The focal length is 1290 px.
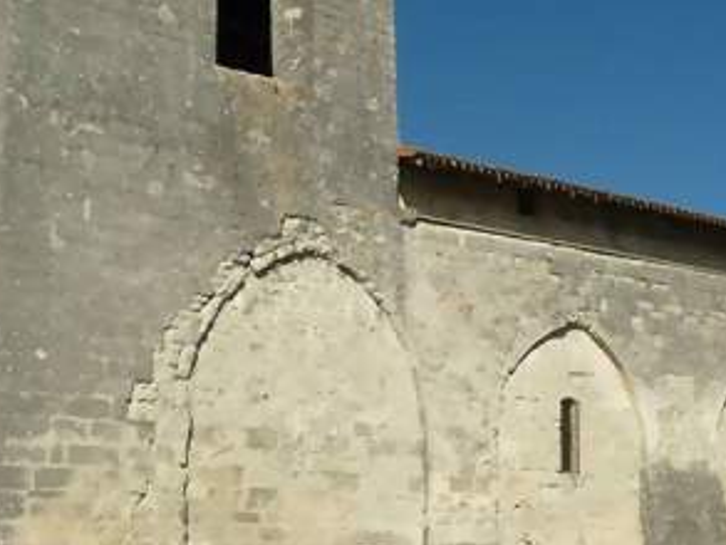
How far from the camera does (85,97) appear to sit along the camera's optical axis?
15679mm

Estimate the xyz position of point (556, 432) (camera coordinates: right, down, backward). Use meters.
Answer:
(2.80, 2.32, -18.49)

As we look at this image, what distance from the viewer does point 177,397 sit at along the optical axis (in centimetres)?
1524

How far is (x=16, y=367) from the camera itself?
14.3 m

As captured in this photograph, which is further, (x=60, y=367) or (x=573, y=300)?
(x=573, y=300)

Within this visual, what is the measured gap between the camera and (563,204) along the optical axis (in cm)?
1930

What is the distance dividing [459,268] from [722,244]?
18.0 ft

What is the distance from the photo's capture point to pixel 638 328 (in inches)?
771

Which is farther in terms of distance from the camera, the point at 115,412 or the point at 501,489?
the point at 501,489

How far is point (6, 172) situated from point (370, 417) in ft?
17.6

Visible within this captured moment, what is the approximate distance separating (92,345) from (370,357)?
3751 millimetres

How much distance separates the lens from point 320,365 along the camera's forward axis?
16496mm

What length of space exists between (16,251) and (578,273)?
27.5 ft

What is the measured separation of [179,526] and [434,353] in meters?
4.38

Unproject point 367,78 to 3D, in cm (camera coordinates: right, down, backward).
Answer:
(8, -272, -1811)

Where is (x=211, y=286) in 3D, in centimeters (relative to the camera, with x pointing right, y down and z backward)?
(-182, 17, -1588)

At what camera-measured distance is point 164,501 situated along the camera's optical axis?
48.7ft

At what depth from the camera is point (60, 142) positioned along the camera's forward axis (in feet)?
50.3

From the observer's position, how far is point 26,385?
46.9 feet

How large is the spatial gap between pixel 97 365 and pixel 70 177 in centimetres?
222
